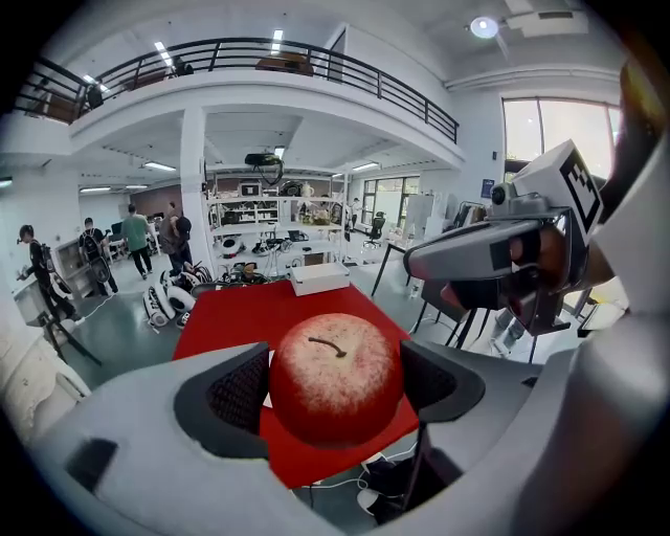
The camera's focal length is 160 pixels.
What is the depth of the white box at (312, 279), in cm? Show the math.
Actual span: about 24.9 cm
Endpoints: (291, 282), (349, 275)
Apparent span = sqrt((349 - 291)^2 + (282 - 275)^2) = 58 px
Distance from the camera = focal length * actual span / apparent span = 160 * 24.9 / 58 = 68.7 cm
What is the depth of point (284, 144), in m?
3.289
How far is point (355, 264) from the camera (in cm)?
300.5
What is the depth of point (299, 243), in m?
2.796
